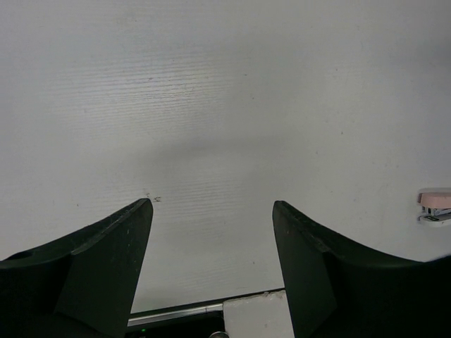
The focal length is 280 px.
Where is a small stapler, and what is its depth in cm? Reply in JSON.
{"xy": [435, 203], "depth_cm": 34.6}
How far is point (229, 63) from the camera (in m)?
0.296
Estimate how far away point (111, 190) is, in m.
0.298
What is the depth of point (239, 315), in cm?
34.8
